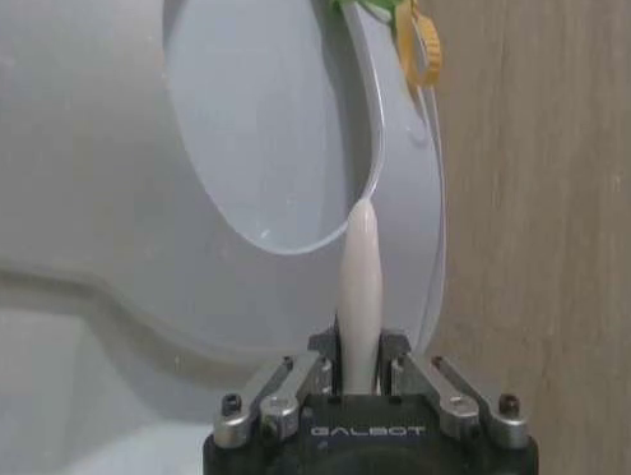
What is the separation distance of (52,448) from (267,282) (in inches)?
6.02

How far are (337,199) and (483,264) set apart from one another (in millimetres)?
395

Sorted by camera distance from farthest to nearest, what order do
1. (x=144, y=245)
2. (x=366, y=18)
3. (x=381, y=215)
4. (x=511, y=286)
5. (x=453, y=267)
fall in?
(x=453, y=267), (x=511, y=286), (x=366, y=18), (x=381, y=215), (x=144, y=245)

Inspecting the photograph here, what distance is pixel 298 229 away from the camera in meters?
0.41

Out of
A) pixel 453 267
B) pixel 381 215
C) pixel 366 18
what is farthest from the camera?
pixel 453 267

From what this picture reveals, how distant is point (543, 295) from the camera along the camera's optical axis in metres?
0.62

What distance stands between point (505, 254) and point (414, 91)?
35.5 cm

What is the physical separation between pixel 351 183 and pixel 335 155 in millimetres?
29

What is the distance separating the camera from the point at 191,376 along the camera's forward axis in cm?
31.6

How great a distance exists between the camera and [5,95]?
232 millimetres

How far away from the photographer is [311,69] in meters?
0.45

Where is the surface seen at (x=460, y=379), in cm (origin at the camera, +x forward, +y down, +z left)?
(14.6, 3.8, -5.2)

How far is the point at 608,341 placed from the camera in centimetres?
54.2

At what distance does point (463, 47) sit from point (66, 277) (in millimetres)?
784

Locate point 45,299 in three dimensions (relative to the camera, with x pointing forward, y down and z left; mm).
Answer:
(261, 28, 164)

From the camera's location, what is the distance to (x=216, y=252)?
0.977ft

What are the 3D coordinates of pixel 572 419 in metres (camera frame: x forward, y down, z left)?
(0.566, 0.193, -0.363)

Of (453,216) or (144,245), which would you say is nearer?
(144,245)

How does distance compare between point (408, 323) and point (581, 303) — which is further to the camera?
point (581, 303)

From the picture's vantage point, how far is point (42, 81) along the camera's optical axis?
0.24 meters

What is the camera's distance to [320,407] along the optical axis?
0.13 meters

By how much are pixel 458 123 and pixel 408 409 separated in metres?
0.75

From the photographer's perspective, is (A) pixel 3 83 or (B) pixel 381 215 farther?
(B) pixel 381 215
